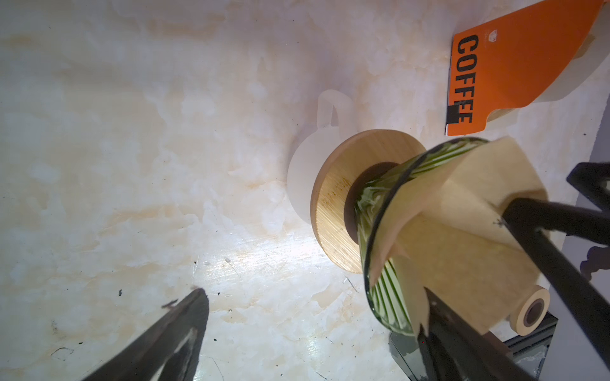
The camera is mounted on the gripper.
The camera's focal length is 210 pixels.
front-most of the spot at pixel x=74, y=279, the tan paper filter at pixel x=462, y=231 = tan paper filter at pixel x=462, y=231
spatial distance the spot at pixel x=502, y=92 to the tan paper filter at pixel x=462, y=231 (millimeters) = 178
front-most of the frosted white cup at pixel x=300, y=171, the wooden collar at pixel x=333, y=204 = wooden collar
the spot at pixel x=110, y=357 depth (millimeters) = 207
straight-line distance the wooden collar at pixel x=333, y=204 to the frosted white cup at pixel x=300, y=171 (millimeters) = 98
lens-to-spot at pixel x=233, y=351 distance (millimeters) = 250
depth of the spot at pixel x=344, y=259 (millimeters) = 150
